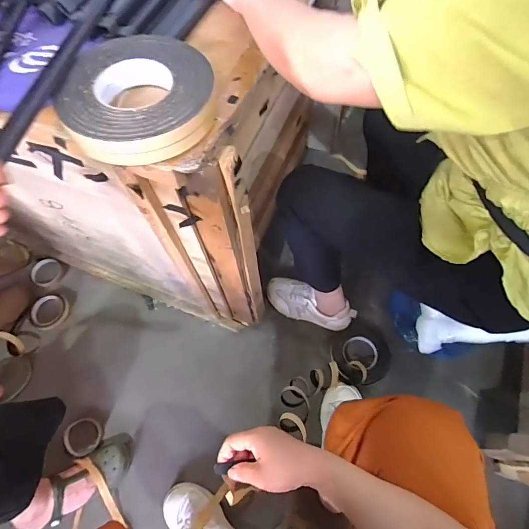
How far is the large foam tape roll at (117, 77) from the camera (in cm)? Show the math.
Opposite edges: (54, 102), (214, 102)
Physical size ~ 16.6 cm
Size in the image = 214 - 54 = 160 px
Focal length ~ 380 px
Distance = focal length * physical size / size in the image = 380 * 16.6 / 160 = 39.4 cm
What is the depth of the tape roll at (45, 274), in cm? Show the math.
Opposite edges: (29, 273), (64, 273)
Physical size ~ 9.7 cm
Size in the image = 64 - 29 = 35 px
Distance = focal length * physical size / size in the image = 380 * 9.7 / 35 = 105.3 cm
